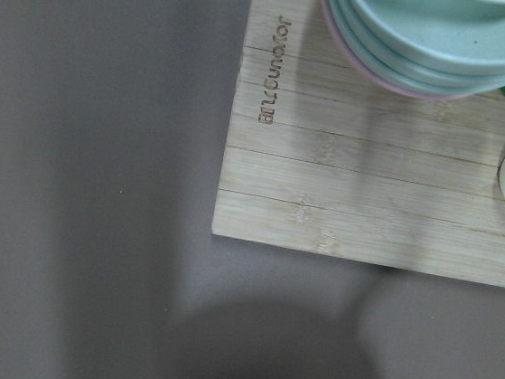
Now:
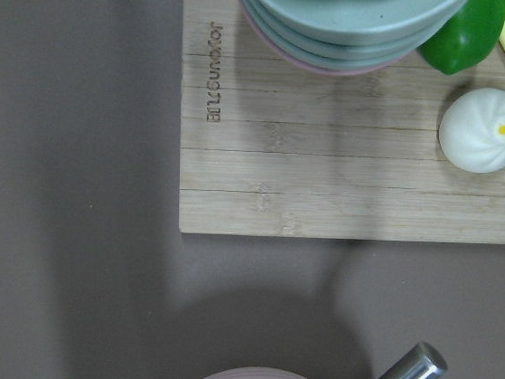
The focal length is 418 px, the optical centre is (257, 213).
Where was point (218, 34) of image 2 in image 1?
[285, 30]
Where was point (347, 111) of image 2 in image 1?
[407, 133]
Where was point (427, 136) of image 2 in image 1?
[487, 171]
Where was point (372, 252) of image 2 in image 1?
[406, 282]
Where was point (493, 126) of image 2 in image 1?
out of view
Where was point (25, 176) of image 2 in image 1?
[56, 150]
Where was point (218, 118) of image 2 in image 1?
[270, 120]
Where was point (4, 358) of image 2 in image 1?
[6, 335]
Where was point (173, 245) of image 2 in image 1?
[201, 245]
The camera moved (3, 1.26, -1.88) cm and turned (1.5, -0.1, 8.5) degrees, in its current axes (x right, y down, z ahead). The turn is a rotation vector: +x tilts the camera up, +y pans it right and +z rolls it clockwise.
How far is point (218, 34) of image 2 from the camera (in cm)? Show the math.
In image 1: (285, 30)
Lens distortion: small
Corrected for the turn = (285, 30) rotated by (-1.5, 0.1, -8.5) degrees = (259, 41)
Shift in x = 259 - 218 = 41 px
Pixels from centre = 259 - 257 = 2 px
Depth = (focal length * move right - pixels from centre * move ahead) / shift = (418 * 3 - 2 * (-1.88)) / 41 = (1254 - (-3.76)) / 41 = 1257.76 / 41 = 30.7 cm
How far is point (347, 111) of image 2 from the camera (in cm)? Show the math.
In image 1: (407, 133)
Lens distortion: small
Corrected for the turn = (407, 133) rotated by (-1.5, 0.1, -8.5) degrees = (394, 123)
Shift in x = 394 - 347 = 47 px
Pixels from centre = 394 - 257 = 137 px
Depth = (focal length * move right - pixels from centre * move ahead) / shift = (418 * 3 - 137 * (-1.88)) / 47 = (1254 - (-257.56)) / 47 = 1511.56 / 47 = 32.2 cm
